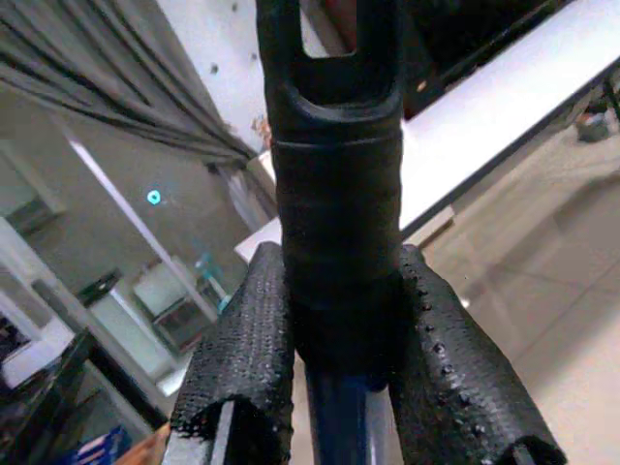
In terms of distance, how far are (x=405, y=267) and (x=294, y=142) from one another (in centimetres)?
3.6

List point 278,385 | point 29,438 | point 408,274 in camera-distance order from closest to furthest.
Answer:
point 278,385 < point 408,274 < point 29,438

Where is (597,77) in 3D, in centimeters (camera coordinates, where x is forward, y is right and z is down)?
(75.9, 56.1, -29.2)

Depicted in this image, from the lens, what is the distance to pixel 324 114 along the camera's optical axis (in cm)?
6.0

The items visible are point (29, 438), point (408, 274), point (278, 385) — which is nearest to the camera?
point (278, 385)

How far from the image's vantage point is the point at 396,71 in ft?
0.207

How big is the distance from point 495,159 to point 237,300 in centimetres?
72.8

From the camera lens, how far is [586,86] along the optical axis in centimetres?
75.2

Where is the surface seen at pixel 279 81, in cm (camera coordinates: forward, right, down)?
(6.2, -0.5, -2.3)

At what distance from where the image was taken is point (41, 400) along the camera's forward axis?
1.046 metres

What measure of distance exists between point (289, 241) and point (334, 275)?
1.0 cm

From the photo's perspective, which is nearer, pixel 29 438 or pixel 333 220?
pixel 333 220

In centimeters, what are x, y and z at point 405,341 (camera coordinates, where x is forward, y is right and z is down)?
(7.1, 1.7, 2.1)

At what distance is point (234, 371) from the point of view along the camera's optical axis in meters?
0.058

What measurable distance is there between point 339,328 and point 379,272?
0.045 feet

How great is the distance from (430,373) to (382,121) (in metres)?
0.040

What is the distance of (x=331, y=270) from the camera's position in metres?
0.069

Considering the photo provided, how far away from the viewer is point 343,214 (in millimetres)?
64

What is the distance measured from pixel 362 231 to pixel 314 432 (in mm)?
61

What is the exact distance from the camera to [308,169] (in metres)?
0.063

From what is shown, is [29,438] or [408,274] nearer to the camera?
[408,274]

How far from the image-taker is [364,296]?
0.232ft
